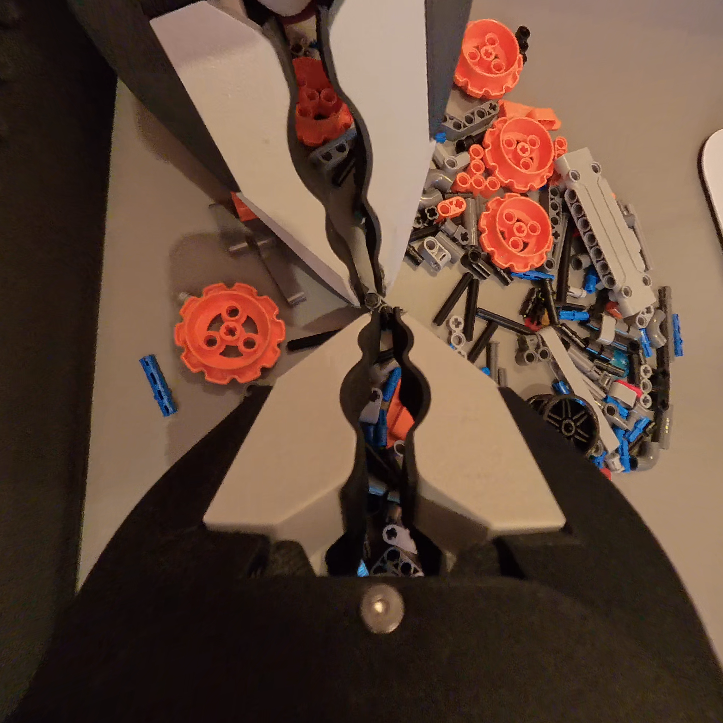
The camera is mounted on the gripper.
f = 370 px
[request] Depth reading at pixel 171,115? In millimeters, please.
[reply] 98mm
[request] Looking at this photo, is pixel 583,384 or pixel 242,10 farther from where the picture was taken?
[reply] Pixel 583,384
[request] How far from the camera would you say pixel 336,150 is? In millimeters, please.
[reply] 168mm
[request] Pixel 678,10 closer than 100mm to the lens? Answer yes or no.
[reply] No
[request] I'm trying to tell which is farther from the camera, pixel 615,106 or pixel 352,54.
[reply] Pixel 615,106
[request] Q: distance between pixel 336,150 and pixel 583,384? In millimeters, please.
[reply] 163mm
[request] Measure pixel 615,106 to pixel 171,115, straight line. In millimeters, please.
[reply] 247mm
